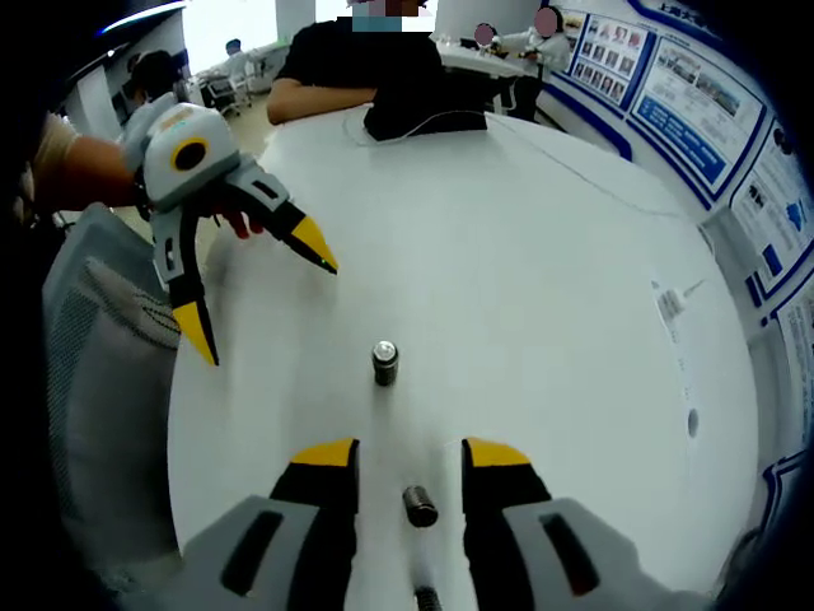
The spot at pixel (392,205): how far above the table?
~0.0 centimetres

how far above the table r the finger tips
~5.7 centimetres

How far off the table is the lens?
~19.6 centimetres

